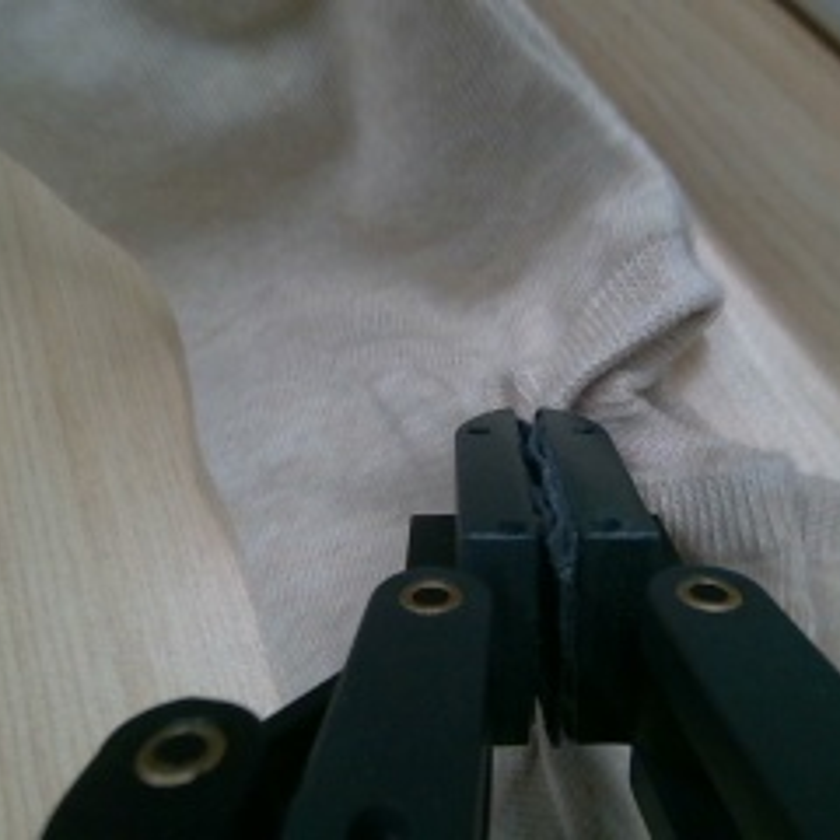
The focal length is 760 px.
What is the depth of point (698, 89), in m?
0.151
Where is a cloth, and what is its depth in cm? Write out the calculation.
Pixel: (393, 204)
Edge pixels: (193, 400), (623, 131)
Size in pixels = sqrt((623 - 193)^2 + (400 - 131)^2) = 507 px
Actual size: about 7.6 cm
Depth = focal length * actual size / size in pixels = 760 * 7.6 / 507 = 11.4 cm
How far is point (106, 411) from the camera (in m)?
0.138
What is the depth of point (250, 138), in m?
0.112
